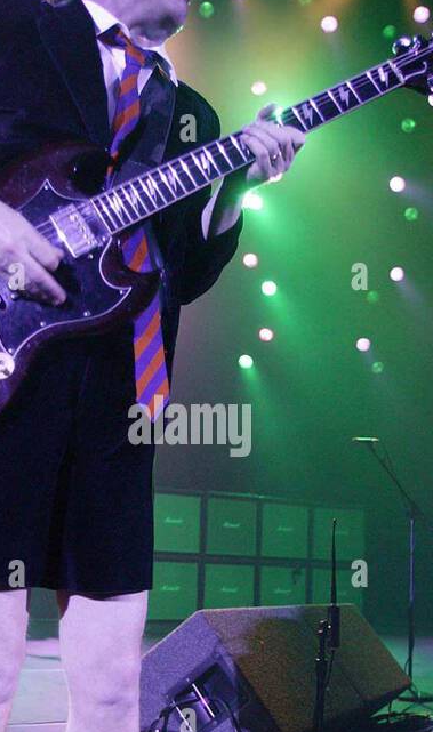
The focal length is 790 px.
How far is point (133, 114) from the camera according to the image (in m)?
1.79

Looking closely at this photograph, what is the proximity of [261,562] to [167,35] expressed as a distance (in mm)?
8419

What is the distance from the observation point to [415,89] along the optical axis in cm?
220

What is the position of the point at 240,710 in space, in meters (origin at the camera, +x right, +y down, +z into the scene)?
(0.09, 1.29, 2.81)

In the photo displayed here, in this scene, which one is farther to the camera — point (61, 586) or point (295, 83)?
point (295, 83)

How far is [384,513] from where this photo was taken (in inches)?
497

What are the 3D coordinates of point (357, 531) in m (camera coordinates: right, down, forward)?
(1.98, 2.36, 11.04)

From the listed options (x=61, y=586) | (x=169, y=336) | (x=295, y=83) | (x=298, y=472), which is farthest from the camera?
(x=298, y=472)

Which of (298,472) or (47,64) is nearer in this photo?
(47,64)

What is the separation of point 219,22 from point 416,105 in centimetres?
245

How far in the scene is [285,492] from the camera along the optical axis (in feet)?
39.6

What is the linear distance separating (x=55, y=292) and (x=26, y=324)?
8 centimetres

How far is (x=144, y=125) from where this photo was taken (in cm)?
184

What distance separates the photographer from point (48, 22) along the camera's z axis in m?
1.73

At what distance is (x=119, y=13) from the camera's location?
1.89m

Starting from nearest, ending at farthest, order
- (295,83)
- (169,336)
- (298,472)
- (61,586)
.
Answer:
(61,586)
(169,336)
(295,83)
(298,472)

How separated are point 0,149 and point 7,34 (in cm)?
24

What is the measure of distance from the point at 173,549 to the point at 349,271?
482 cm

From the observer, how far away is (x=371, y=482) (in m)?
12.6

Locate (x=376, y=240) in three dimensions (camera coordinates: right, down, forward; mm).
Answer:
(2139, -1628, 11104)

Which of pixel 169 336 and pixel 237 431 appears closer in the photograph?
pixel 169 336

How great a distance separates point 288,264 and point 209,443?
2.77m

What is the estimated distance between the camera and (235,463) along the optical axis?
38.4ft
